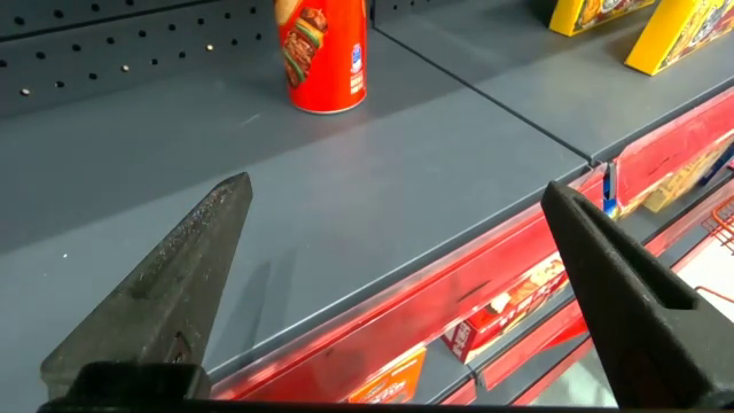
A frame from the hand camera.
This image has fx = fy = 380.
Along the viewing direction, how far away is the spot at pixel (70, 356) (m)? 0.067 m
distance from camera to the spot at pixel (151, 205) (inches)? 9.9 in
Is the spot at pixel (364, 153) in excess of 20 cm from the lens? Yes
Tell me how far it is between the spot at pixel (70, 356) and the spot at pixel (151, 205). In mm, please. 209 mm
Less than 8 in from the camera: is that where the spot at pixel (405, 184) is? No
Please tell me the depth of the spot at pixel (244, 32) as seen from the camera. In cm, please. 37.9 cm
